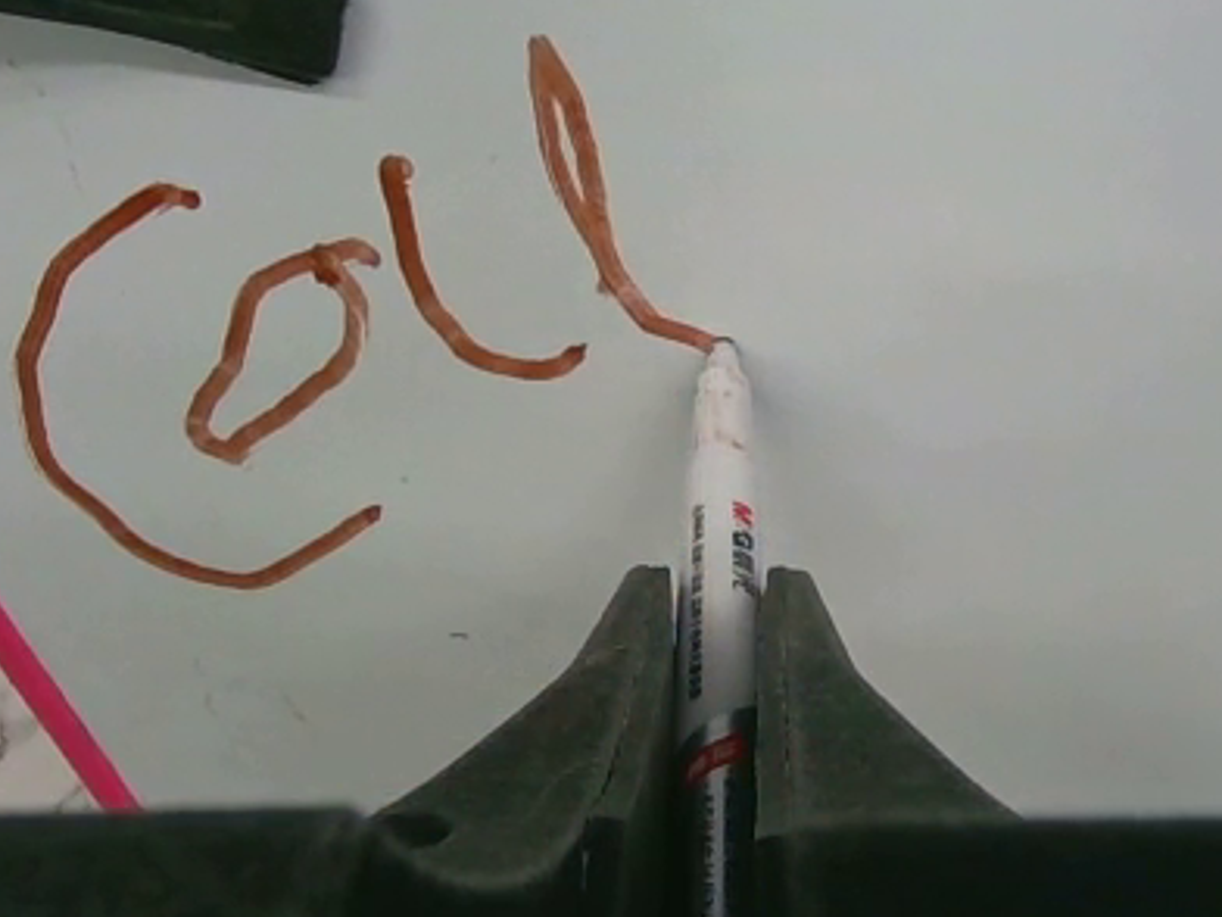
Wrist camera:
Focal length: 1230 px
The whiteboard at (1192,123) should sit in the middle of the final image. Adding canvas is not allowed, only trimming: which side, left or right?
left

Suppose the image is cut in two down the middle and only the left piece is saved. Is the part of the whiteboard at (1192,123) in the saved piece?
no

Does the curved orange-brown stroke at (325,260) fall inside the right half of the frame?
no

